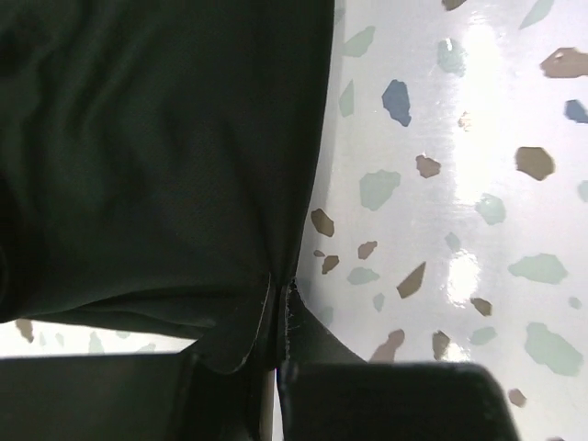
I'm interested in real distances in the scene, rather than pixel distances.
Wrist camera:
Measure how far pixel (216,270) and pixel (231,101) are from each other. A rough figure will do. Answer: Approx. 8 cm
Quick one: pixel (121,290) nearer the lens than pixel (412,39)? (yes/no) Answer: No
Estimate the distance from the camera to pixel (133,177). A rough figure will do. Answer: Approx. 17 cm
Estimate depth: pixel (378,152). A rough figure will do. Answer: Approx. 16 cm
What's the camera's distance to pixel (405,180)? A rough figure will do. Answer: Approx. 16 cm
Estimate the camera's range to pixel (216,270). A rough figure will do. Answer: Approx. 17 cm
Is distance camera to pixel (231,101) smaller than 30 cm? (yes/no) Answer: Yes
